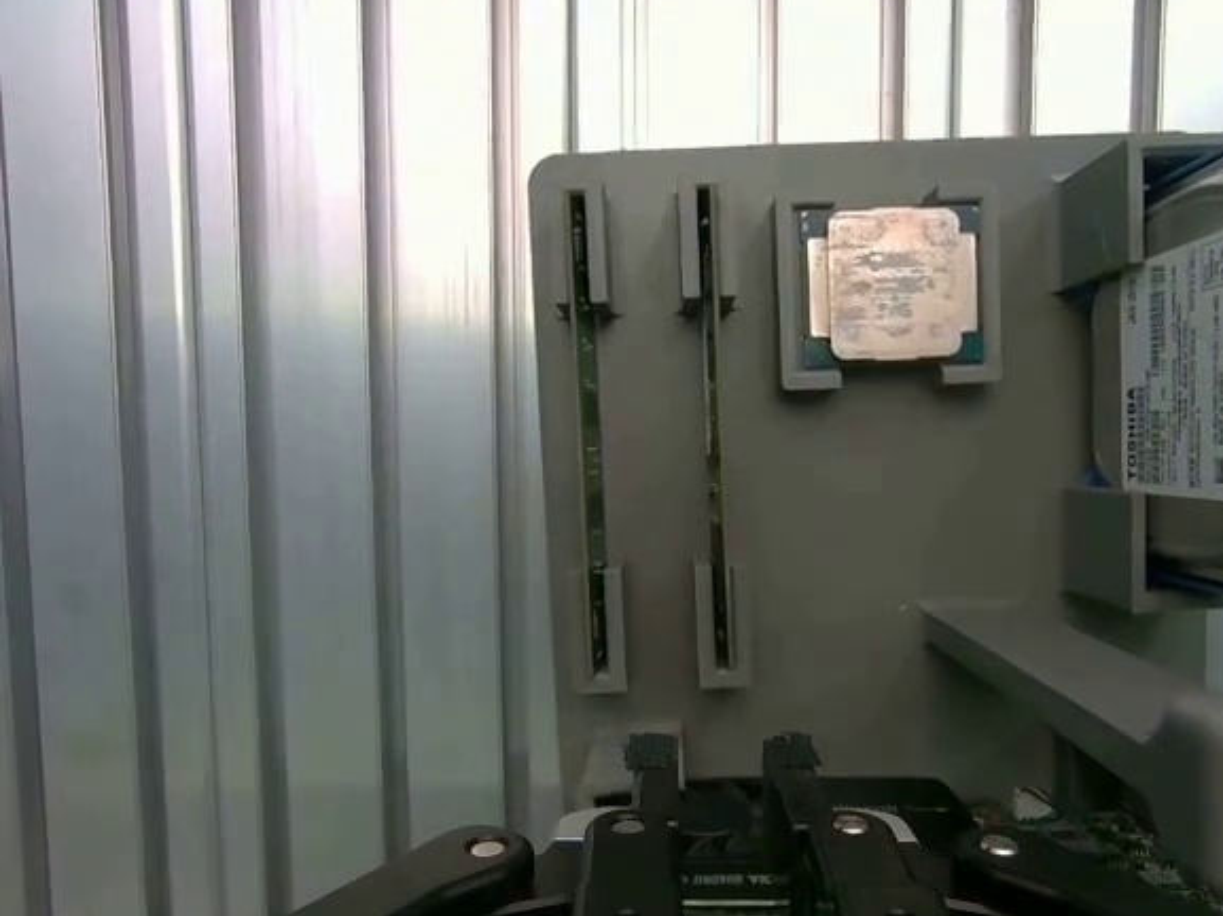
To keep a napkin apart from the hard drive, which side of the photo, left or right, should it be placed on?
Left

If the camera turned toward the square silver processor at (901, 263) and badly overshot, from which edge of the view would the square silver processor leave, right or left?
Left

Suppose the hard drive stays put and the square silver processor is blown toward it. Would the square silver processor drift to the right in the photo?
Yes

